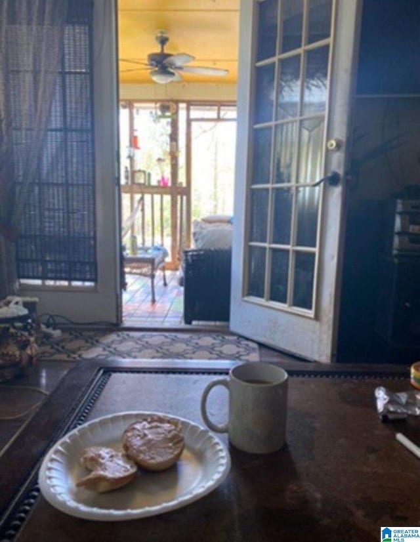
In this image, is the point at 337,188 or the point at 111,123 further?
the point at 111,123

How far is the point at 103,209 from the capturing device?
3012mm

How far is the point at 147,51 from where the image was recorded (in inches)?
185

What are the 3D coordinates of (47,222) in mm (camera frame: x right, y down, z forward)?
(-1131, -336, 3035)

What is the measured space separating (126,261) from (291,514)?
3.70 m

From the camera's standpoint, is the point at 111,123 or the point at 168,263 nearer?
the point at 111,123

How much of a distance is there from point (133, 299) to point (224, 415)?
3.53 meters

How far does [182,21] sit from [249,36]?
5.31 feet

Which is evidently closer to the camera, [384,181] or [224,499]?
[224,499]

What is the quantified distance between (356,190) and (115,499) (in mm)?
2932

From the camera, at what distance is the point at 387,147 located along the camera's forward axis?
2.97 meters

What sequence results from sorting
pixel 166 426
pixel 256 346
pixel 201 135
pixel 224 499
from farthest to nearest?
pixel 201 135, pixel 256 346, pixel 166 426, pixel 224 499

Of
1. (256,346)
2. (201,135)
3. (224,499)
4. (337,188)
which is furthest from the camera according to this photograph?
(201,135)

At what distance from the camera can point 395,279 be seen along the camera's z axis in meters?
2.46

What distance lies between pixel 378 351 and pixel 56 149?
2475 mm

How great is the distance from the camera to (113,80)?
2.89 metres

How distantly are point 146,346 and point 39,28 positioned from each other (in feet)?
6.90

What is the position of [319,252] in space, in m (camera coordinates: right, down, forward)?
(0.59, -0.10, 2.37)

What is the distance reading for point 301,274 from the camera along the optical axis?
8.22ft

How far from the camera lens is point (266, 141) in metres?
2.64

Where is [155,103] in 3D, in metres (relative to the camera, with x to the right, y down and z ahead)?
(-0.74, -2.29, 5.96)

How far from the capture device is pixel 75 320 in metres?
3.13

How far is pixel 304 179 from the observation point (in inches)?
96.7
